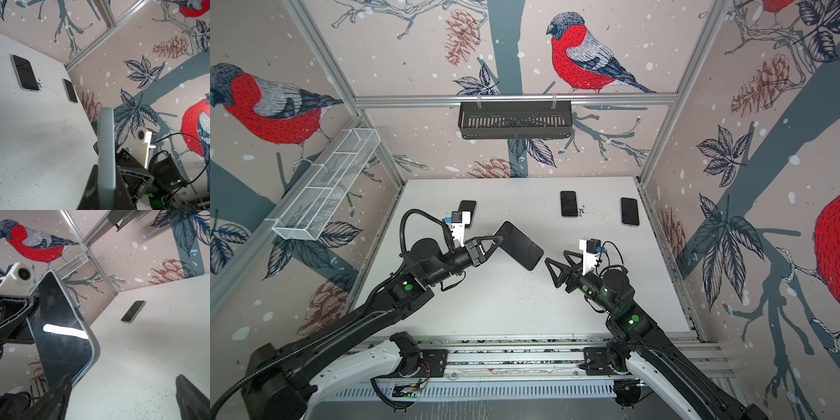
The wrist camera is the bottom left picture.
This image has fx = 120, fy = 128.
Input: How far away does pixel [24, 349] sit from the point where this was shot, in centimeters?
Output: 70.6
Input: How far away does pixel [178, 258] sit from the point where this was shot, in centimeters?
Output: 51.1
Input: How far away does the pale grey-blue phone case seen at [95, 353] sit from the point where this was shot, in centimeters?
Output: 11.8
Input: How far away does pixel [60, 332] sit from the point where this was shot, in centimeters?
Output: 15.0
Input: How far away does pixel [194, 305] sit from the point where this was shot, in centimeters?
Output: 37.7
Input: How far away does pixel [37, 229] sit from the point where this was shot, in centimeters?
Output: 72.6
